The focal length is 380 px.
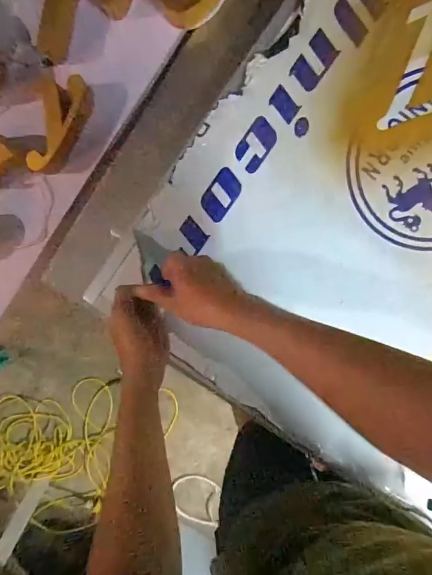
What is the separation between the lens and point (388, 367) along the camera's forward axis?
0.335m

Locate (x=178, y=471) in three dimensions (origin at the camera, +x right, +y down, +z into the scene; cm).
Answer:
(-13.8, 67.1, 138.7)

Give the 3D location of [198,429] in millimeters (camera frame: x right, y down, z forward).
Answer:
(-65, 526, 1409)

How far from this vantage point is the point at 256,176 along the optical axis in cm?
54.5

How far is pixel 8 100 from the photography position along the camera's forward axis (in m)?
0.561

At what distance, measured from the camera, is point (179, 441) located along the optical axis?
1389 mm

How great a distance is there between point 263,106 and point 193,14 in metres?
0.155

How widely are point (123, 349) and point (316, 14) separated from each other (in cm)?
50.1

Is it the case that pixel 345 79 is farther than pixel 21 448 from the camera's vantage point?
No

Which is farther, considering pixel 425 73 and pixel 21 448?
pixel 21 448

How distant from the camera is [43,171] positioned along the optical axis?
1.839ft

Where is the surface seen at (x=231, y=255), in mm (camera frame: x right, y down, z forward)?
(22, -46, 558)

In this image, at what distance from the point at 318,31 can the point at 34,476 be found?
151.6 cm

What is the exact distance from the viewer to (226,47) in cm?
54.6

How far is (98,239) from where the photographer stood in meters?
0.577

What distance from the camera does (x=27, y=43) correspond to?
545mm

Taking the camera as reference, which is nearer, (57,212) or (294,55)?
(294,55)

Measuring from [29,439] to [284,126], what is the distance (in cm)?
135.5

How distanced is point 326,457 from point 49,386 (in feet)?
3.649

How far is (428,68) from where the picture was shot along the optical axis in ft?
1.733

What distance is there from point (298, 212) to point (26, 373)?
1.190 m
